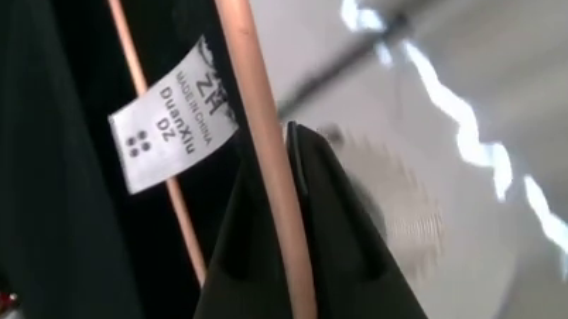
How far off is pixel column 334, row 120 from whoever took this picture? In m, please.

1.40

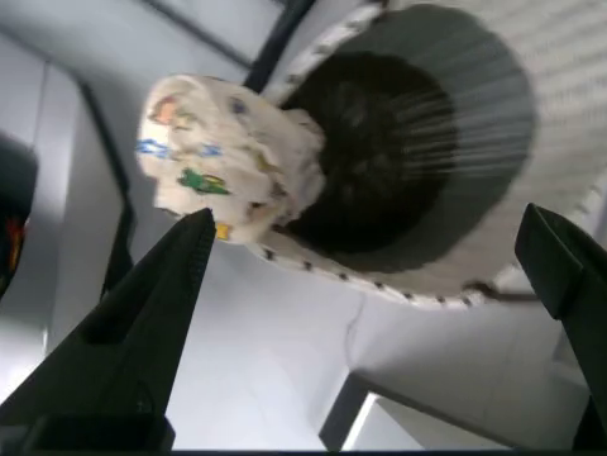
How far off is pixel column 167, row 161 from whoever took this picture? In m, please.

0.30

